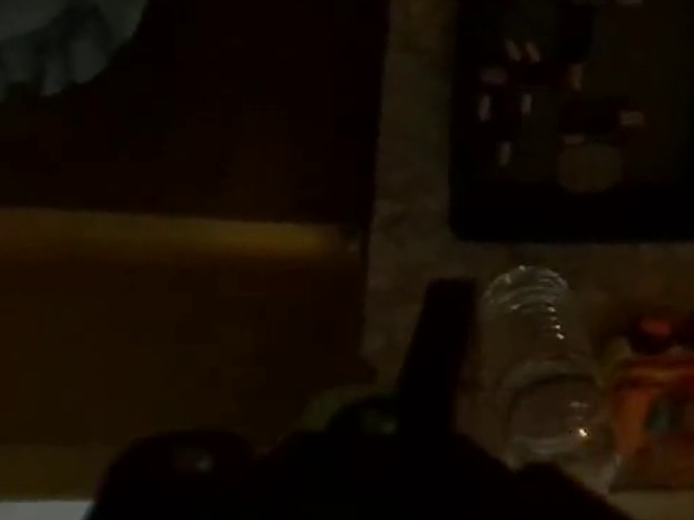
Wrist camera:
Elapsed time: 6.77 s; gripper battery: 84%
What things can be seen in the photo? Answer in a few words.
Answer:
Clear container, orange-red item, dark panel with light marks, brown surfaces, dark gripper
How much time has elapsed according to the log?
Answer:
The elapsed time is 6.77 s.
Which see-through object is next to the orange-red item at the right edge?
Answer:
A clear plastic bottle or jar
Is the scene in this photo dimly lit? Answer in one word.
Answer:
Yes
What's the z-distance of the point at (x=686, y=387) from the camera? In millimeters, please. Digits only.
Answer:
684
